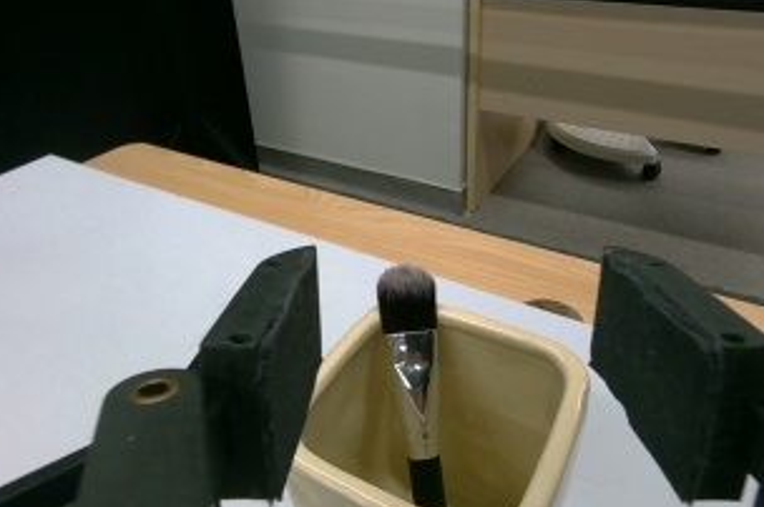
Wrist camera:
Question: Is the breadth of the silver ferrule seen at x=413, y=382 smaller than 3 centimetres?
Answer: Yes

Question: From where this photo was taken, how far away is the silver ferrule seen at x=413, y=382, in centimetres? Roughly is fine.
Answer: Approx. 19 centimetres

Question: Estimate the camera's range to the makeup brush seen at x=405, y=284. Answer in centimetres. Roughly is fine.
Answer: Approx. 19 centimetres

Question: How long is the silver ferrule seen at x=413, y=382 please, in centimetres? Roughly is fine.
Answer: Approx. 5 centimetres

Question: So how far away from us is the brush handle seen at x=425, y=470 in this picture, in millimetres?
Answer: Approx. 193 millimetres

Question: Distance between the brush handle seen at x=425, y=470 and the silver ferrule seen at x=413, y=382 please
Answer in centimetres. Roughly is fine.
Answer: Approx. 3 centimetres

